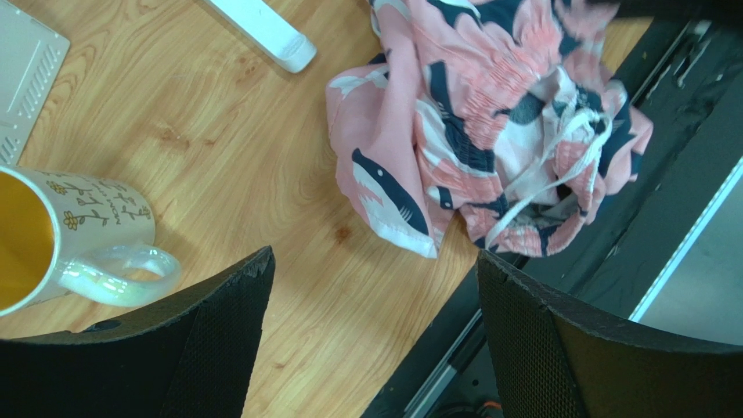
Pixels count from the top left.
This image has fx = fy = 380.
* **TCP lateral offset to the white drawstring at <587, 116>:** Right 136 mm
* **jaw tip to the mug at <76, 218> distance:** 193 mm
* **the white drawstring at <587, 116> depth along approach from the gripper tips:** 123 mm
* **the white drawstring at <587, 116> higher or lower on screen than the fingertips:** Higher
